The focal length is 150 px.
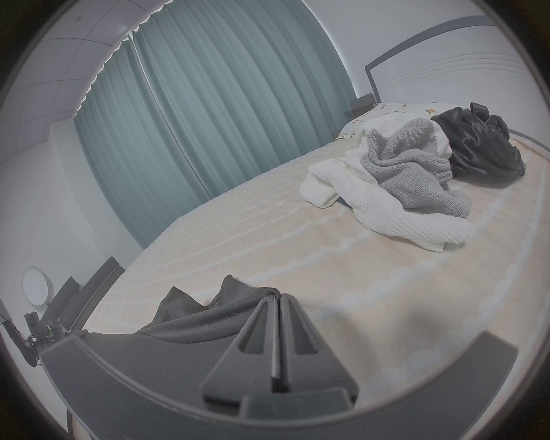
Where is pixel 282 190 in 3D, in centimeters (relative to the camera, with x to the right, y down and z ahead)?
(2.6, -10.3, 51.6)

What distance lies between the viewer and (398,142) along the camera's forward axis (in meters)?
0.167

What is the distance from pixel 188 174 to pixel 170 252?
1180mm

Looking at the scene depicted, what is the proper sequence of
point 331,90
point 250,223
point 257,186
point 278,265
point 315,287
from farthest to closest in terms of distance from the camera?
point 331,90 > point 257,186 > point 250,223 > point 278,265 > point 315,287

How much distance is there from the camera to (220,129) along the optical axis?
1207mm

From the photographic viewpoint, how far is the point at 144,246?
77.73 inches

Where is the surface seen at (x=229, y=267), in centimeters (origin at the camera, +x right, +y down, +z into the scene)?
(-8.5, 9.0, 26.7)

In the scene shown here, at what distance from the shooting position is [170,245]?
619mm

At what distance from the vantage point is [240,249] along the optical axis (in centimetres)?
30.6

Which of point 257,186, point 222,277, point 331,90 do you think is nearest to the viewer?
point 222,277

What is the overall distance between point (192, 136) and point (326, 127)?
1.300 metres

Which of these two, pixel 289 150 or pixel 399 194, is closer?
pixel 399 194

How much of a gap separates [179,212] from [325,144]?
5.920 ft

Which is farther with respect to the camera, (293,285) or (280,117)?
(280,117)

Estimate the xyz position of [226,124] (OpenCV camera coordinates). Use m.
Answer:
(-0.440, -0.875, 1.188)

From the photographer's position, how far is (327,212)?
0.270 meters

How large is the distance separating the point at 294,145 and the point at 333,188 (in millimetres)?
1204

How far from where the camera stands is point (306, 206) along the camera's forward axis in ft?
1.090

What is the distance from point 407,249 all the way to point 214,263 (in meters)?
0.334

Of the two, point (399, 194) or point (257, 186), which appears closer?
point (399, 194)

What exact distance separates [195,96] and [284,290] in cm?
167.9

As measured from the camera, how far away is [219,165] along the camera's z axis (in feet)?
4.508

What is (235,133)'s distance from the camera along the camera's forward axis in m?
1.231
